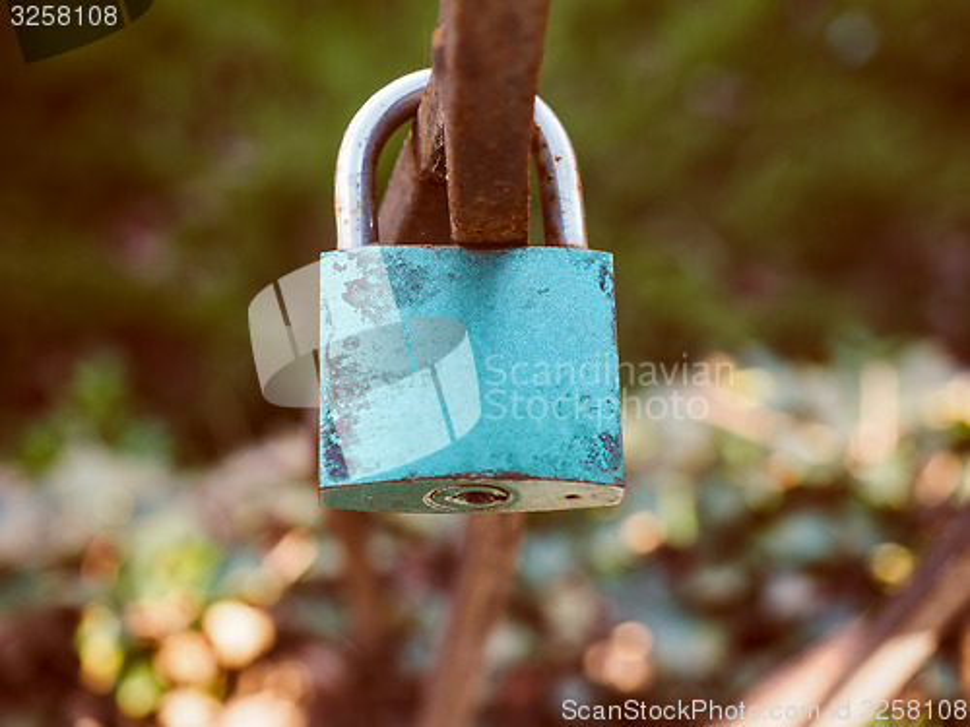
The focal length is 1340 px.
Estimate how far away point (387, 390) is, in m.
0.17
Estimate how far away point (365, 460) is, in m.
0.17
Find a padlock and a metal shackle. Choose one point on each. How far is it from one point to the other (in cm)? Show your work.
Padlock: pixel (466, 349), depth ≈ 17.1 cm
Metal shackle: pixel (406, 109), depth ≈ 17.8 cm
Gap in the image plane ≈ 3.3 cm
Depth gap = 17.8 − 17.1 = 0.7 cm
Total distance = √(gap in the image plane² + depth gap²) = √(3.3² + 0.7²) = 3.4 cm
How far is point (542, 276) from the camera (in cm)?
17.5
